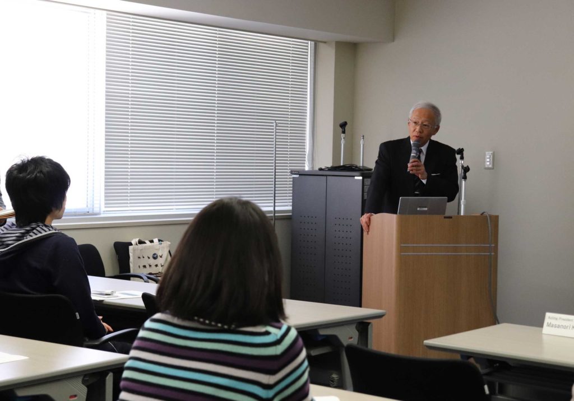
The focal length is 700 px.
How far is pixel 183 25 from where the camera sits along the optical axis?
5.96 meters

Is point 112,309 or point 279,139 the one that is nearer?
point 112,309

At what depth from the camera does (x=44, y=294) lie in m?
2.79

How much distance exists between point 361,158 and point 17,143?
3.07 meters

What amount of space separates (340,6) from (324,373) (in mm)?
4057

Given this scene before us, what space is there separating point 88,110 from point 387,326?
279cm

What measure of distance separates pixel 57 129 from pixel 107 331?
2.34 m

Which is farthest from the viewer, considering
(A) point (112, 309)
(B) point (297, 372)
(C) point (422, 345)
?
(C) point (422, 345)

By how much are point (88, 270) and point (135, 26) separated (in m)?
2.02

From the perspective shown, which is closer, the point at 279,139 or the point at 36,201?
the point at 36,201

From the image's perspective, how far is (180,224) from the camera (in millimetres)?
5949

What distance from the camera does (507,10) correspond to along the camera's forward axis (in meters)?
5.79

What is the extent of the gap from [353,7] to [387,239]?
283cm

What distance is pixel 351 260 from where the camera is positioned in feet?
19.0

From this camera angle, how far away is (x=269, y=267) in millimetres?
1392

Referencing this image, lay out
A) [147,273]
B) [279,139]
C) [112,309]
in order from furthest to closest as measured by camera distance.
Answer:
[279,139], [147,273], [112,309]

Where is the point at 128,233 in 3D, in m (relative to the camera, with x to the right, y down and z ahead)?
(-1.26, 0.26, 5.57)

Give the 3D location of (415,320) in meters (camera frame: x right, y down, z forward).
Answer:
(0.80, 0.75, 4.37)

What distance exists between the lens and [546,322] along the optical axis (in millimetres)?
2908

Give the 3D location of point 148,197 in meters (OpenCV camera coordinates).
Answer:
(-1.14, -0.02, 5.81)

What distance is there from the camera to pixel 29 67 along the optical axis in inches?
198

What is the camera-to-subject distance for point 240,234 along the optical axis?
138 cm
